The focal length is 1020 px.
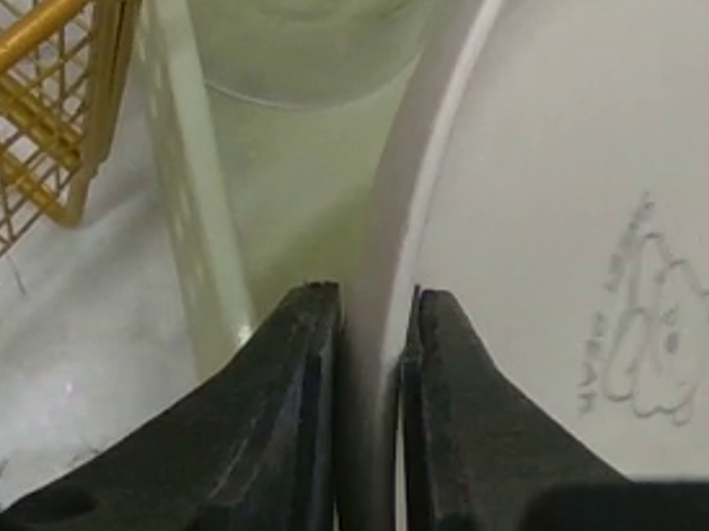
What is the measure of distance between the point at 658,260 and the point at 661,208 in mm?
10

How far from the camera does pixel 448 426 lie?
92 millimetres

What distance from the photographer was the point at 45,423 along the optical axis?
22.9 cm

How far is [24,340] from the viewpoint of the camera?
0.232 m

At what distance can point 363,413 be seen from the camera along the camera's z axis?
120 millimetres

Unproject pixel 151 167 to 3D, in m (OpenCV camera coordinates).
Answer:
(-0.049, -0.024, 0.251)

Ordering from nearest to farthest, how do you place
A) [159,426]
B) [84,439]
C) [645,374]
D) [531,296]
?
[159,426] → [531,296] → [645,374] → [84,439]

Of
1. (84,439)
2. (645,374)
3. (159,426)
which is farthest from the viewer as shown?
(84,439)

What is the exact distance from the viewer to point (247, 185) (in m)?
0.254

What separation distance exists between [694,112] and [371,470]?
11.2cm

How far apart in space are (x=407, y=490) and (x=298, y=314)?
26 mm

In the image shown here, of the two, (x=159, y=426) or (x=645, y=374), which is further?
(x=645, y=374)

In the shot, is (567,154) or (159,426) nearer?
(159,426)

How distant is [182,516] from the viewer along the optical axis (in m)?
0.070

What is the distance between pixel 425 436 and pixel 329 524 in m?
0.041

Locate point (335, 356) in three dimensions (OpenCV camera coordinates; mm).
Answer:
(-2, 11, 129)

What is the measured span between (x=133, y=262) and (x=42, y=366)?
31 millimetres

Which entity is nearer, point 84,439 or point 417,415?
point 417,415

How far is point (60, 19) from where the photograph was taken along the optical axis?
12.9 cm

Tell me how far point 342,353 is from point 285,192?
0.439 feet

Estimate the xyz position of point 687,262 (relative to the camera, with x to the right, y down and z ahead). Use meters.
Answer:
(0.067, -0.001, 0.200)

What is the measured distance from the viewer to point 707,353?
0.684ft

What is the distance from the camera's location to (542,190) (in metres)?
0.170
